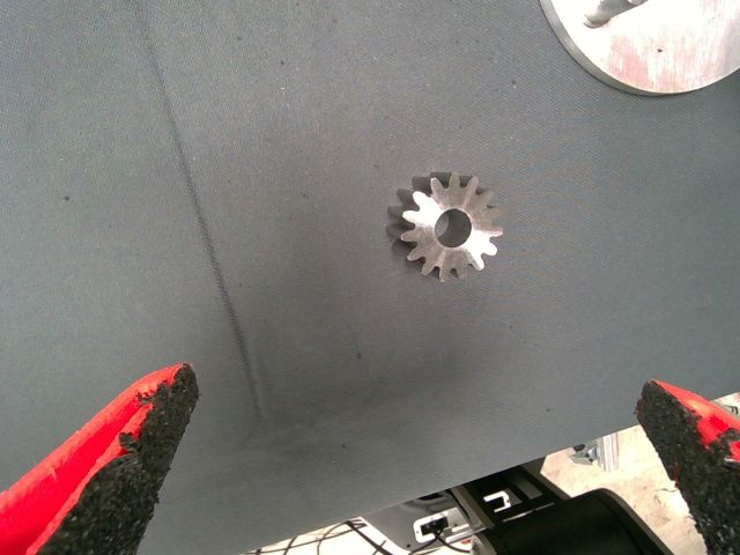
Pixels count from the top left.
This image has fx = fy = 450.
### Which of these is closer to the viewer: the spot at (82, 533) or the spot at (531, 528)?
The spot at (82, 533)

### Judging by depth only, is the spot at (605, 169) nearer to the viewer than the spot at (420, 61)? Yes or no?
No

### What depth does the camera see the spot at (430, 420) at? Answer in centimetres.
About 20.7 cm

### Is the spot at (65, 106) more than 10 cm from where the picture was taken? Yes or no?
Yes

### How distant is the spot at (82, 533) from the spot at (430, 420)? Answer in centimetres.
About 16.2 cm

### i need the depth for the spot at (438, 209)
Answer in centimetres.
About 16.3 cm

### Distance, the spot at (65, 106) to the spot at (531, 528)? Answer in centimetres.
About 49.4 cm

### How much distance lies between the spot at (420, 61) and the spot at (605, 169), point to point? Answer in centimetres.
About 9.6 cm

